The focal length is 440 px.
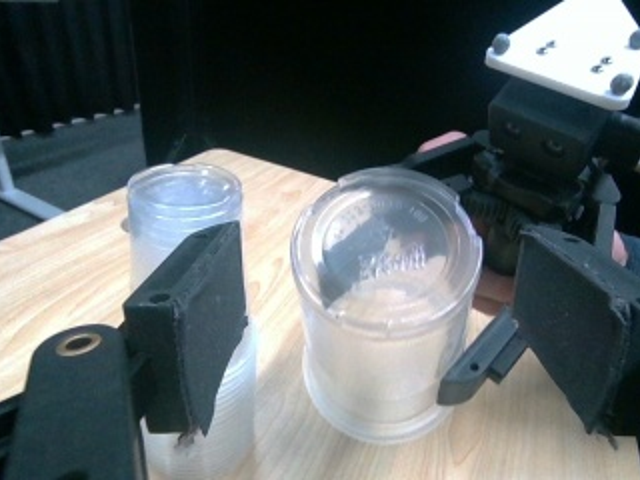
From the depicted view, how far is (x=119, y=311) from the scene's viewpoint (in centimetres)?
38.7

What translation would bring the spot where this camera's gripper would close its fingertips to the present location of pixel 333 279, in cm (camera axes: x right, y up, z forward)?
(-1.0, -0.5, 2.9)

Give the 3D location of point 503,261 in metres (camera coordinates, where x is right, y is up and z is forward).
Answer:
(0.093, -0.011, 0.216)

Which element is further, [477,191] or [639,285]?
[477,191]

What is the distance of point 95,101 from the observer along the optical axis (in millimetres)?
2388

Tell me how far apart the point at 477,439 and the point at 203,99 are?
1319 mm

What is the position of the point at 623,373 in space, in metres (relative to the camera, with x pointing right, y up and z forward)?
(0.049, -0.022, 0.068)

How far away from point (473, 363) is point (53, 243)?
18.01 inches

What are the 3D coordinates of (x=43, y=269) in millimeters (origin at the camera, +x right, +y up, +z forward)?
(-264, -28, 426)

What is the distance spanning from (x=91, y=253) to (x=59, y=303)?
0.08 meters

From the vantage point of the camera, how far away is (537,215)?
0.633 feet

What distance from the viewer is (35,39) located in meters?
2.00

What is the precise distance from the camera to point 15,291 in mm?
395

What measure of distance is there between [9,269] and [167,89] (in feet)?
3.85

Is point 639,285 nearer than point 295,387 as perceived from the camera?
Yes

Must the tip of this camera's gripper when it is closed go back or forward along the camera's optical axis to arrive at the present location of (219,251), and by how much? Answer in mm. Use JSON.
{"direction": "back", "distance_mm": 22}

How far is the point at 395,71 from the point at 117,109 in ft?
6.88

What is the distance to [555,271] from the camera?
0.09m

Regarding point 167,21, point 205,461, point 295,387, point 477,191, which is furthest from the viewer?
point 167,21

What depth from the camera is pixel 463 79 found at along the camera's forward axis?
0.88 metres

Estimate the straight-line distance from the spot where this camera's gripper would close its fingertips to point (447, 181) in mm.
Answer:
118

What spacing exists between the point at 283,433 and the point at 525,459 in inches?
6.79

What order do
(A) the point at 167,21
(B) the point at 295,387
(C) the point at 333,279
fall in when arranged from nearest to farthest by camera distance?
(C) the point at 333,279 → (B) the point at 295,387 → (A) the point at 167,21

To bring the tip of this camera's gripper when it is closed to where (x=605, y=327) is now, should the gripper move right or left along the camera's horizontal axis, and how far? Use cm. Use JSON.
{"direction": "right", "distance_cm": 3.3}

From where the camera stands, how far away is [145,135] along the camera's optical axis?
1.53 metres

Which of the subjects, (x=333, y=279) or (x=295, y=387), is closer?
(x=333, y=279)

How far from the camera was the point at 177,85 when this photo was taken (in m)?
1.44
